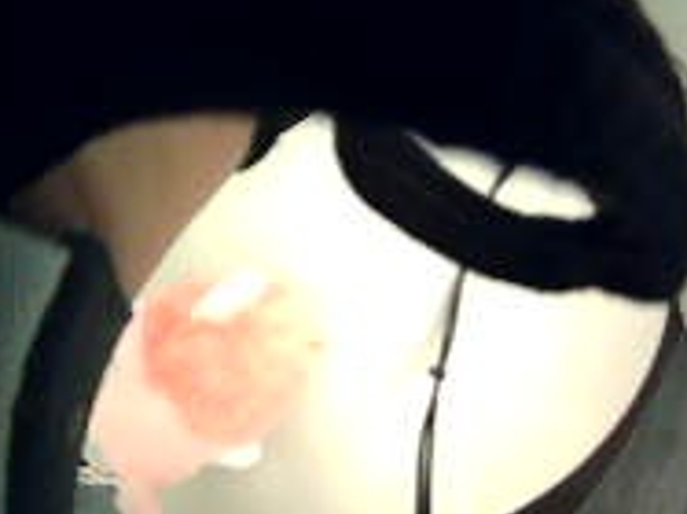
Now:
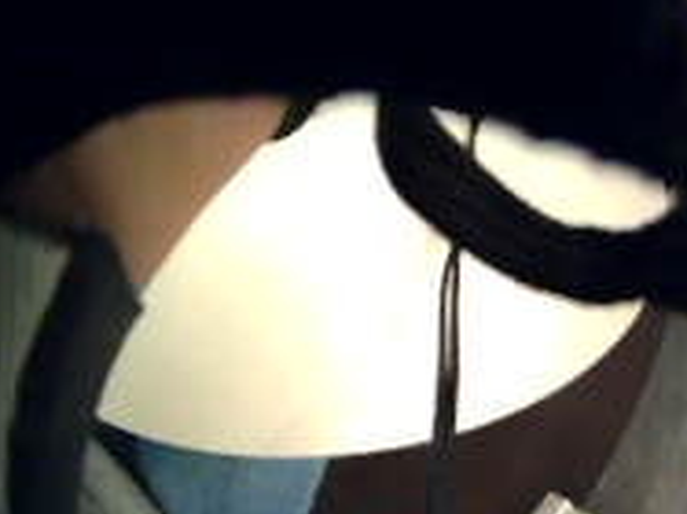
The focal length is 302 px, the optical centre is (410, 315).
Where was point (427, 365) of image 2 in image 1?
out of view
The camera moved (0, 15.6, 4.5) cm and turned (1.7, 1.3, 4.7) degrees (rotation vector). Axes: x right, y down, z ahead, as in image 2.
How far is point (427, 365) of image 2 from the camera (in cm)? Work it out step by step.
In image 1: out of view, so can't triangulate
Depth by eye ≈ 18.0 cm
